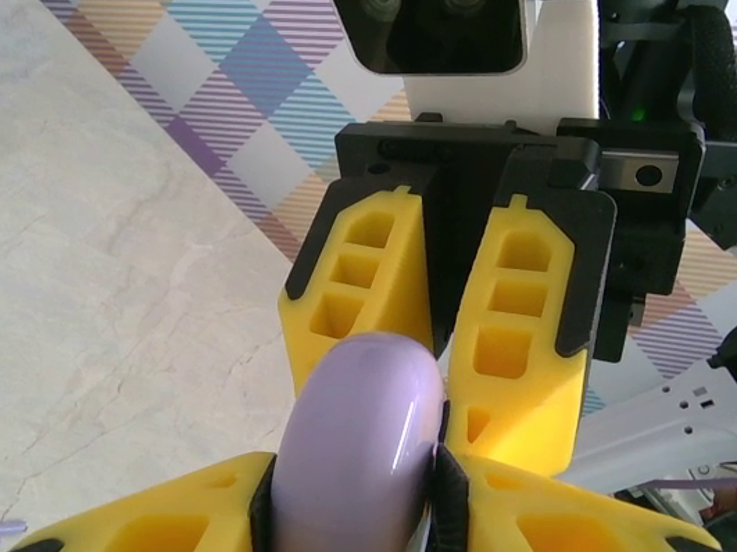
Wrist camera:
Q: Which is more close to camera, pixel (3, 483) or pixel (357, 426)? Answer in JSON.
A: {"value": "pixel (357, 426)"}
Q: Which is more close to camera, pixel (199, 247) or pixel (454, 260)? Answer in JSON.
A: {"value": "pixel (454, 260)"}
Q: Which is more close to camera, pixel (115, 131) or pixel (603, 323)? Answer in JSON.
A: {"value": "pixel (603, 323)"}
